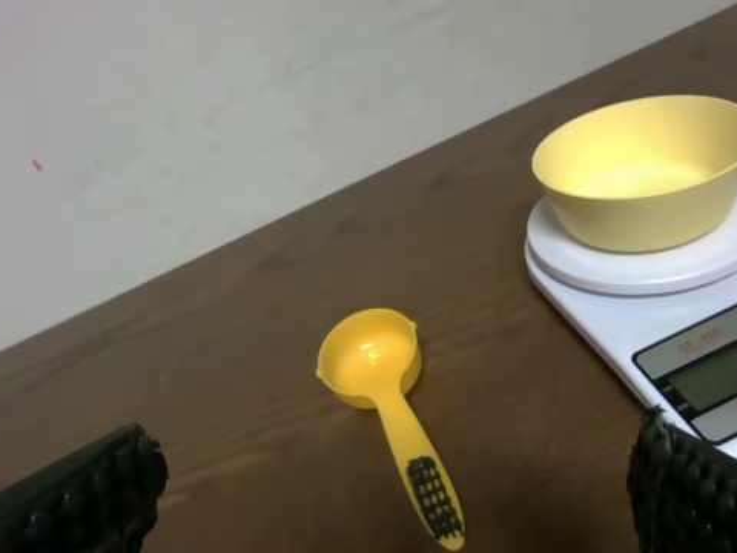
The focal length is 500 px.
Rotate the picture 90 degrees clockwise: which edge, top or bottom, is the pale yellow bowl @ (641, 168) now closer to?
bottom

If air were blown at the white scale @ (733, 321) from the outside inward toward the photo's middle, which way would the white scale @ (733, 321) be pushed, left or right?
left

